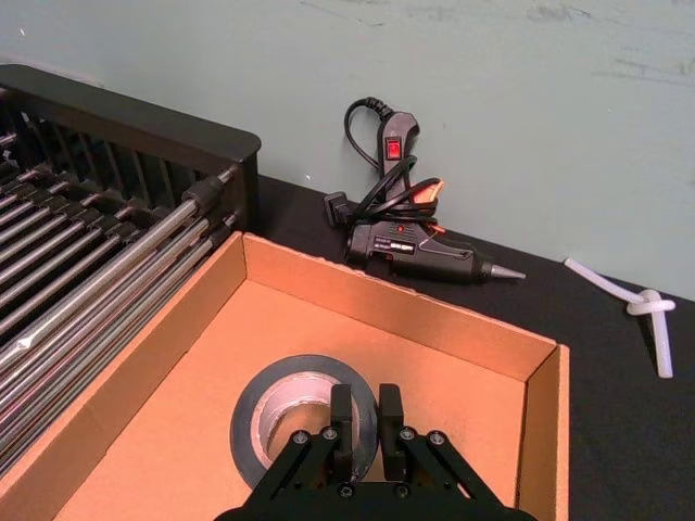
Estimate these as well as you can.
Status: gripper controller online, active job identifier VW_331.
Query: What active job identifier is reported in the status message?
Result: The active job identifier is VW_331.
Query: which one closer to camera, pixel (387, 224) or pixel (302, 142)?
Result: Pixel (387, 224)
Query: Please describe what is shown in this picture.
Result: A black gripper is positioned over an open cardboard box containing a roll of grey tape, with a rack of metal rods to the left and a glue gun with a bundled cord and a knotted white tube on the black surface behind and beside it.
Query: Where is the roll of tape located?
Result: Inside the open cardboard box
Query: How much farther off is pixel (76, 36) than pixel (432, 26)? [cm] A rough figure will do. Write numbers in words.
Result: Eleven centimetres
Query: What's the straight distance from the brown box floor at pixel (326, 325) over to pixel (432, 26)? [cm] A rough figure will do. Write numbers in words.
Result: Nineteen centimetres
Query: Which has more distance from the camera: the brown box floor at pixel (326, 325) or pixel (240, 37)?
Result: Pixel (240, 37)
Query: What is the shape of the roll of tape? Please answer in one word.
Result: Round
